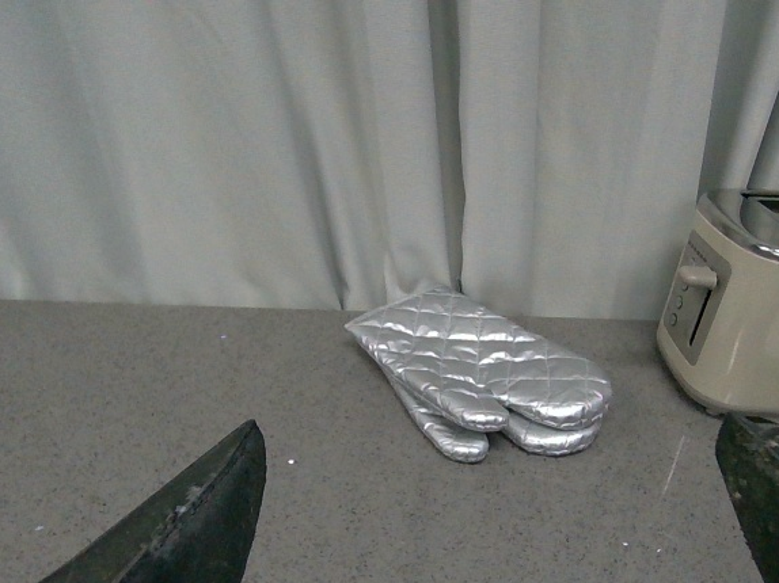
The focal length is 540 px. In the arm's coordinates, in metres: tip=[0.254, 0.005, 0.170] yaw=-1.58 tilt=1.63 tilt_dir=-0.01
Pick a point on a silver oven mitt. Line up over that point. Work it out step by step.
Silver oven mitt: at (471, 372)
Going straight down, the gripper lands: below the image
Offset right in the image ≈ 0.034 m
Offset up in the image ≈ 0.378 m
Image right, in the arm's axes = (cos(yaw), sin(yaw)) = (cos(-1.58), sin(-1.58)) = (-0.009, -1.000)
Image up, in the arm's axes = (-sin(yaw), cos(yaw)) = (1.000, -0.009)
Move = offset right · image right + offset up · image up = 0.034 · (-0.009, -1.000) + 0.378 · (1.000, -0.009) = (0.378, -0.037) m
New position = tip + move = (0.254, 0.005) + (0.378, -0.037) = (0.632, -0.032) m
Distance to move = √(0.378² + (-0.037)²) = 0.380 m
Lined up before moving (within 0.02 m)? 0.380 ≥ 0.02, so no
